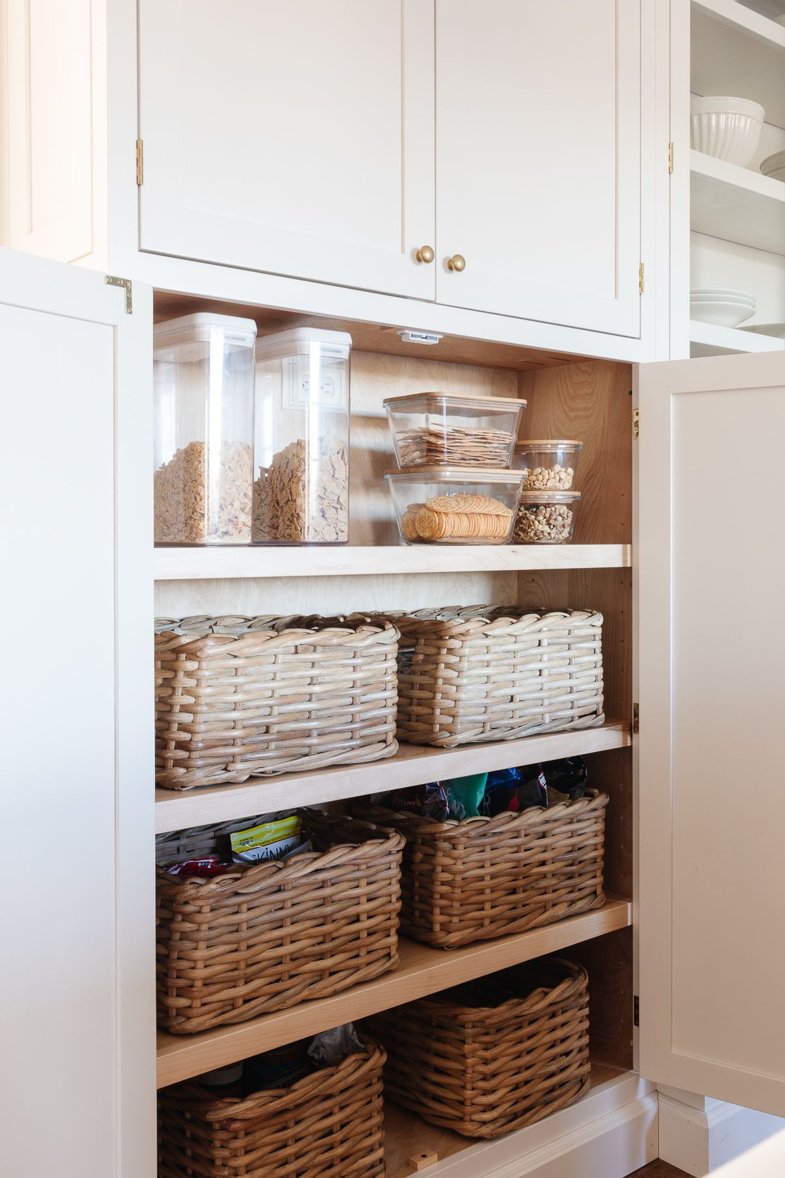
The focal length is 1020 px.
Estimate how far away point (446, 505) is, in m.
1.637
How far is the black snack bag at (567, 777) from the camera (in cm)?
189.8
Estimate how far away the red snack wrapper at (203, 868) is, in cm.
142.1
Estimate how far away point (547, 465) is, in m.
1.781
